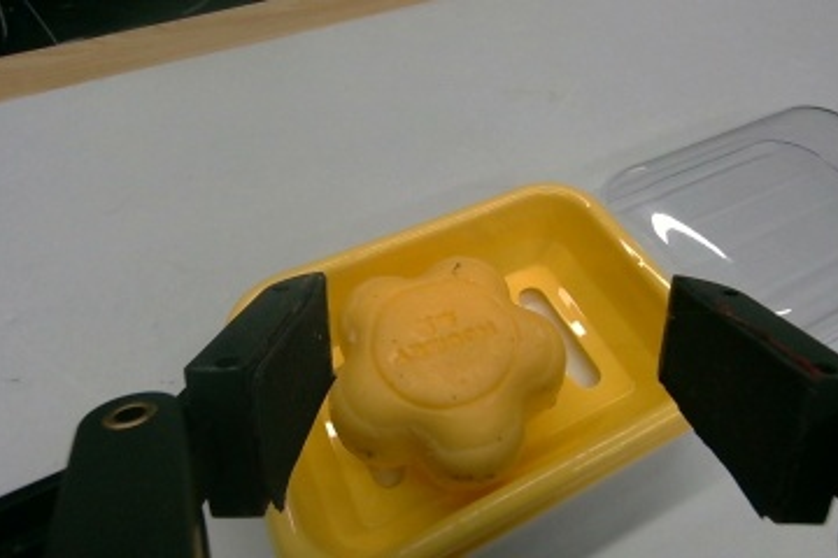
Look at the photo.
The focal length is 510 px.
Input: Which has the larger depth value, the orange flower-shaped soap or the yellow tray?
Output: The yellow tray.
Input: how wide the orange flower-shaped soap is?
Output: 5.7 cm.
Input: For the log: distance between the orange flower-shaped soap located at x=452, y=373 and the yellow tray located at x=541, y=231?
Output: 7.9 cm.
